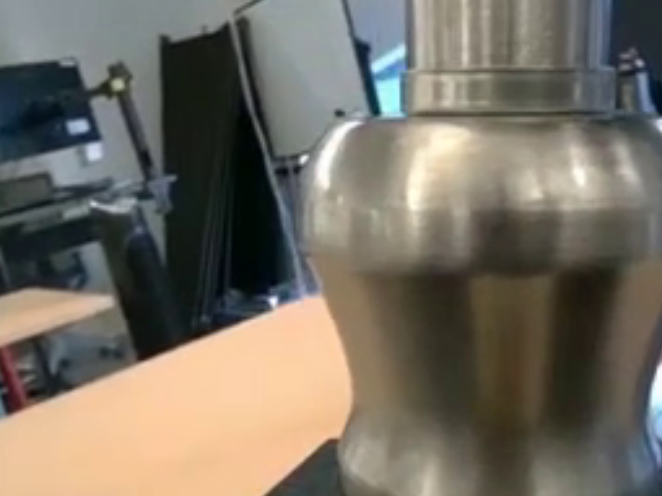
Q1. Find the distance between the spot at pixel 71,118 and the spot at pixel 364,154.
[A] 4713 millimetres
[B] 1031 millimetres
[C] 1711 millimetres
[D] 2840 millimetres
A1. D

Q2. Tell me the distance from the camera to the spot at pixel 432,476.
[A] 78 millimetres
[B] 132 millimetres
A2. A

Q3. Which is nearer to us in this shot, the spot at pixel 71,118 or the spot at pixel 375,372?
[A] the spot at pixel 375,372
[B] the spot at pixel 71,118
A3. A

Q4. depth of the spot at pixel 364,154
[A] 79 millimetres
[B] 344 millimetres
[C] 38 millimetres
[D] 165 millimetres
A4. A

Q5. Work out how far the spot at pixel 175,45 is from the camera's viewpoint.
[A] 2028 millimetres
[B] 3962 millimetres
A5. B

